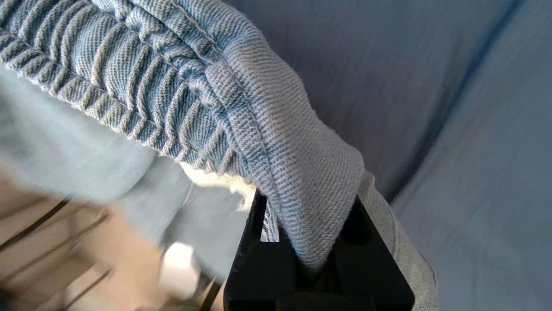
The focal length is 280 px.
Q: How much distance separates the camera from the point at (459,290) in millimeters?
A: 222 mm.
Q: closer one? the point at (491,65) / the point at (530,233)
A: The point at (491,65).
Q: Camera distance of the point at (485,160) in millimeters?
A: 176 mm.
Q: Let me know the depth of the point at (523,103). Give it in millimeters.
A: 157 mm.
